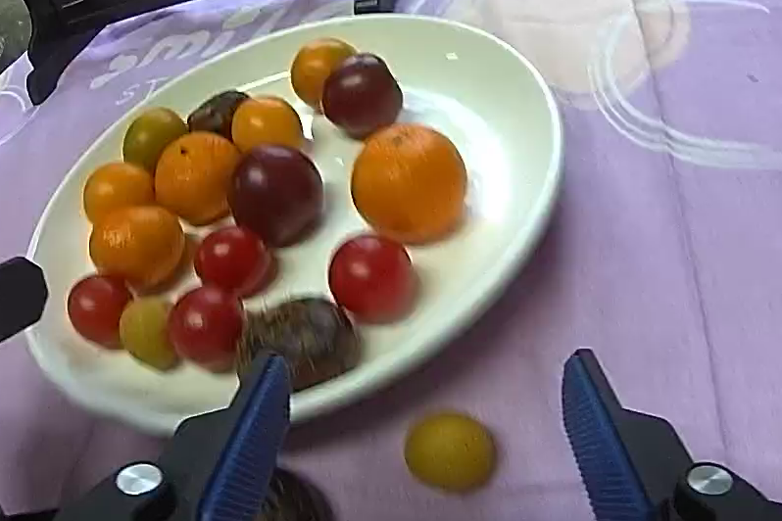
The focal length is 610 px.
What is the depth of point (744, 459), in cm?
15.2
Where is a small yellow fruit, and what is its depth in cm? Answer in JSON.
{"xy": [449, 450], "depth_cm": 16.3}
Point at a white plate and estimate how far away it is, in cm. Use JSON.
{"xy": [464, 83], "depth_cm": 29.1}
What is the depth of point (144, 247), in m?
0.23
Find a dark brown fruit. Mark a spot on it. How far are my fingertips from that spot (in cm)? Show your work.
Where the fingertips would meet: pixel (433, 375), depth: about 12.9 cm
Dark brown fruit: pixel (362, 97), depth: about 27.6 cm
Ahead = object depth - fingertip depth = 27.6 - 12.9 = 14.7 cm
Right of the fingertips: about -3.2 cm
Down from the fingertips: about -8.8 cm
Total distance = sqrt(ahead^2 + right^2 + down^2) = sqrt(14.7^2 + (-3.2)^2 + (-8.8)^2) = 17.4 cm
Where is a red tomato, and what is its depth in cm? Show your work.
Position in the image: (372, 278)
Opposite edges: (372, 234), (372, 322)
Apparent size = 322 - 234 = 88 px
Actual size: about 3.0 cm
Depth = focal length * actual size / apparent size = 610 * 3.0 / 88 = 20.8 cm
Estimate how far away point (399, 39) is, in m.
0.32
